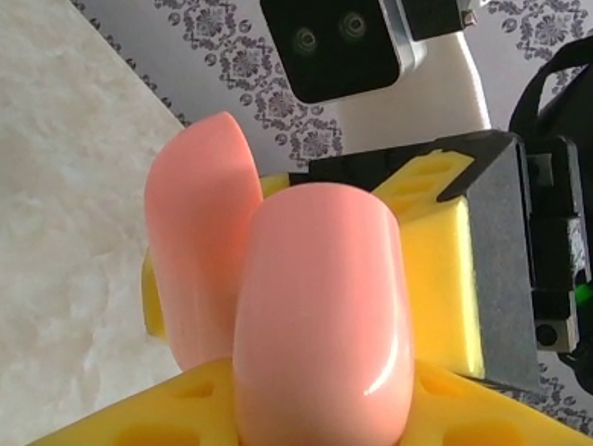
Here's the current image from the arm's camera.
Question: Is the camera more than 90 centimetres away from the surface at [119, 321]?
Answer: No.

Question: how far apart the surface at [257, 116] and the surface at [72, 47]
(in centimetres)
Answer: 21.2 centimetres.

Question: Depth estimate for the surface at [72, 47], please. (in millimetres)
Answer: 550 millimetres.

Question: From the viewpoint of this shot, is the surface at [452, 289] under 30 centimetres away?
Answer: Yes.

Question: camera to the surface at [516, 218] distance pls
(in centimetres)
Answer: 13.6 centimetres.

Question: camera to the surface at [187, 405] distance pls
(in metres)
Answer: 0.073 metres.

